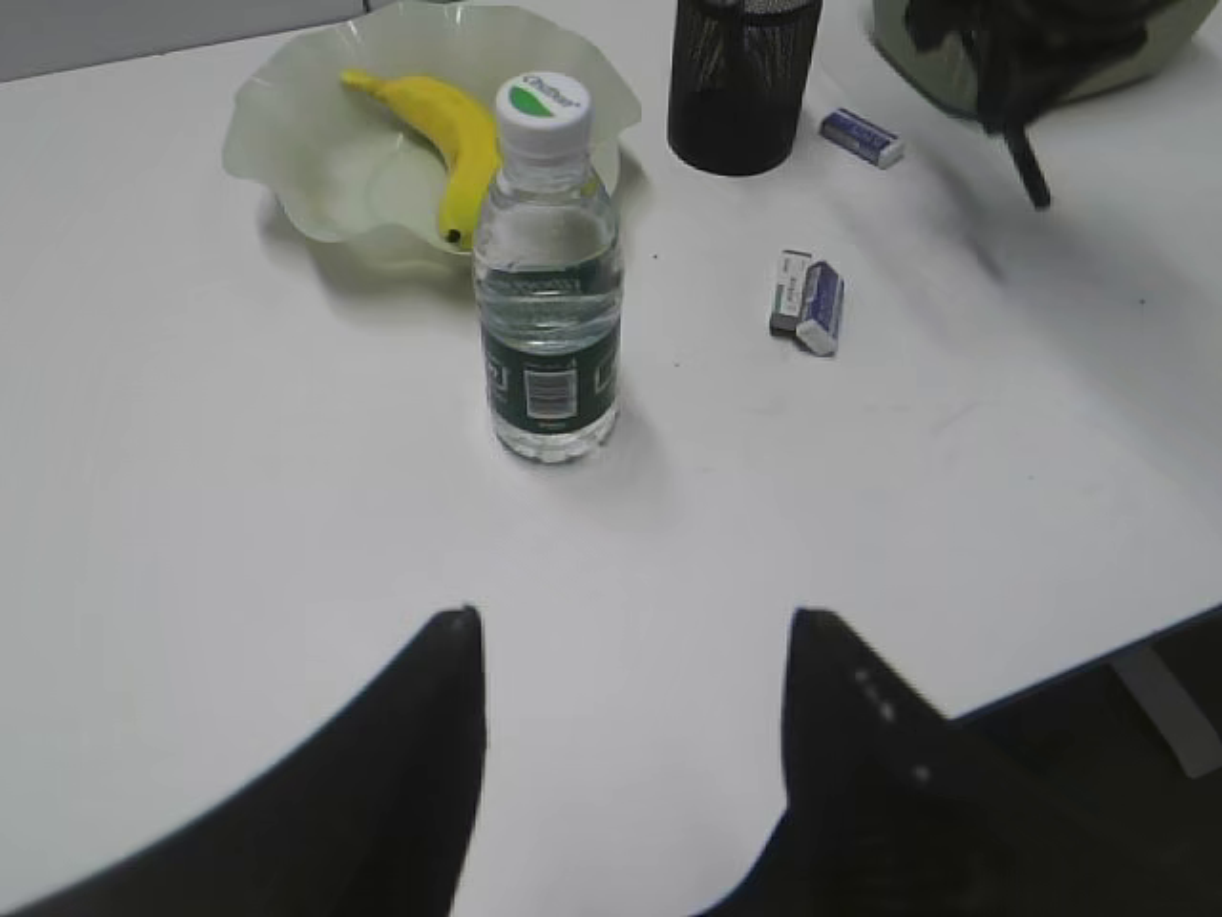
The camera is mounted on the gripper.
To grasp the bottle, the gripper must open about 54 millimetres.
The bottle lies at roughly 333 millimetres from the camera.
